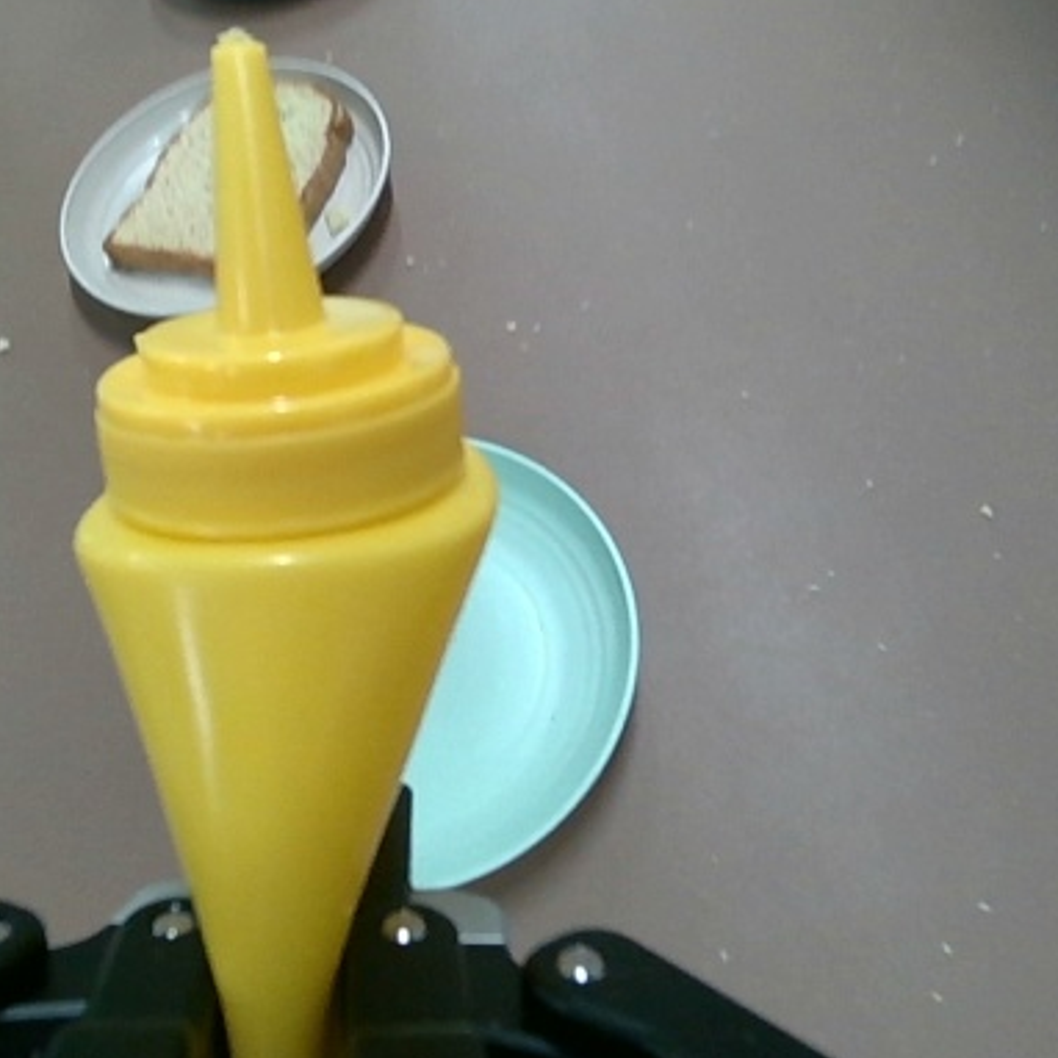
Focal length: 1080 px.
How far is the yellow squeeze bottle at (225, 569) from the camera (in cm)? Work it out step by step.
True size ≈ 4.0 cm
Edges: (78, 528), (448, 633)
Size in the image = sqrt((448 - 78)^2 + (633 - 528)^2) = 385 px
Depth = focal length * true size / size in the image = 1080 * 4.0 / 385 = 11.2 cm
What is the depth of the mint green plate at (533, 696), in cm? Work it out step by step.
True size ≈ 15.7 cm
Edges: (491, 871), (570, 491)
Size in the image = sqrt((570 - 491)^2 + (871 - 491)^2) = 388 px
Depth = focal length * true size / size in the image = 1080 * 15.7 / 388 = 43.7 cm
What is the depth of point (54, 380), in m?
0.59
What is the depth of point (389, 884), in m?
0.13
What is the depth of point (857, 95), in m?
0.58
